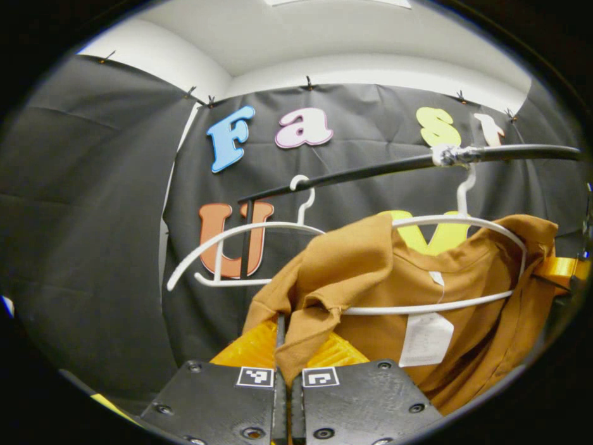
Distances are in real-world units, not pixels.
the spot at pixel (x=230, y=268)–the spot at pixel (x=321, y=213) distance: 37.2 cm
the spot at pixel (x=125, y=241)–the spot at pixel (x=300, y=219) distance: 66.2 cm
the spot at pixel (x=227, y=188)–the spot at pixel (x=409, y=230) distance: 65.7 cm
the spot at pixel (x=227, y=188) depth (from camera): 73.9 cm
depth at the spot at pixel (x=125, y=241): 53.3 cm
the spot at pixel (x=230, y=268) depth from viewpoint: 64.9 cm
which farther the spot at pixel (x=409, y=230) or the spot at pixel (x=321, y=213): the spot at pixel (x=321, y=213)
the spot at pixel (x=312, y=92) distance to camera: 73.9 cm
